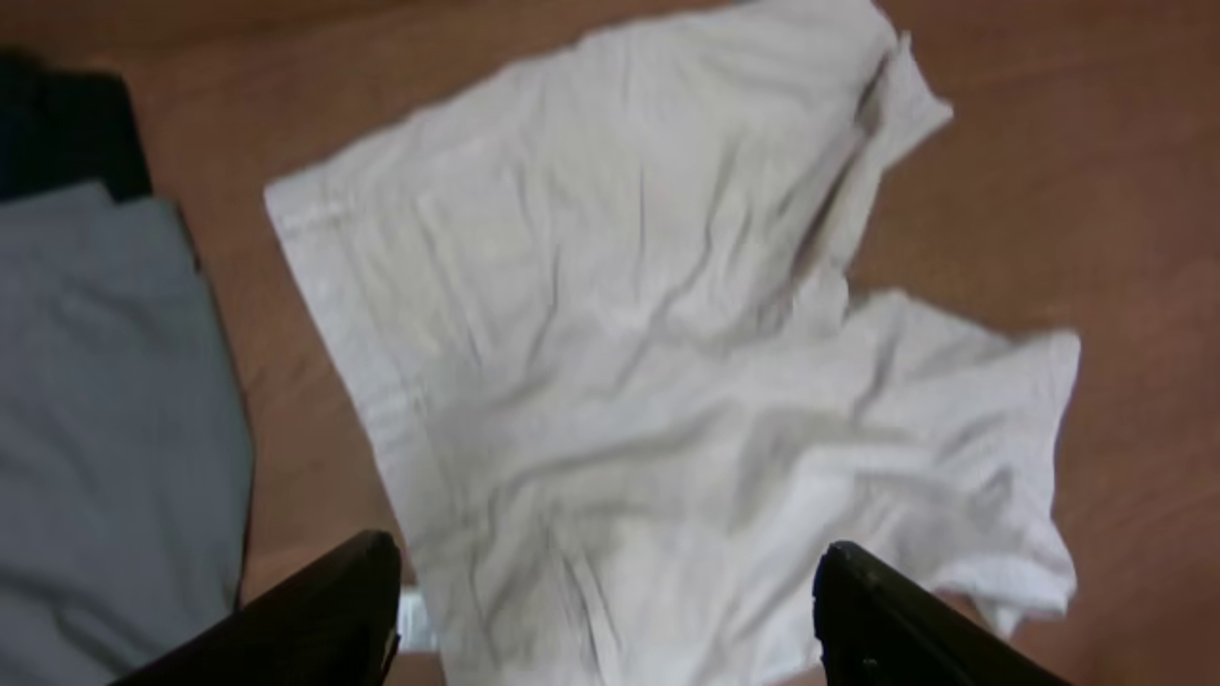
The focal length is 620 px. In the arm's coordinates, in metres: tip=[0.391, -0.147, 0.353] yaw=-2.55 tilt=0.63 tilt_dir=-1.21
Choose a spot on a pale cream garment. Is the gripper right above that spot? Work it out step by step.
Pale cream garment: pixel (654, 416)
Spot straight below the gripper: (528, 466)
Gap right in the image ≈ 0.093 m
Gap up in the image ≈ 0.036 m
Image right, in the arm's axes = (cos(yaw), sin(yaw)) = (cos(-2.55), sin(-2.55)) = (-0.830, -0.558)
Image up, in the arm's axes = (-sin(yaw), cos(yaw)) = (0.558, -0.830)
Move = gap right · image right + gap up · image up = 0.093 · (-0.830, -0.558) + 0.036 · (0.558, -0.830) = (-0.057, -0.082) m
Target = tip + move = (0.391, -0.147) + (-0.057, -0.082) = (0.334, -0.229) m
Length of the move = √((-0.057)² + (-0.082)²) = 0.100 m
Lined up (within 0.02 m)? 0.100 ≥ 0.02, so no
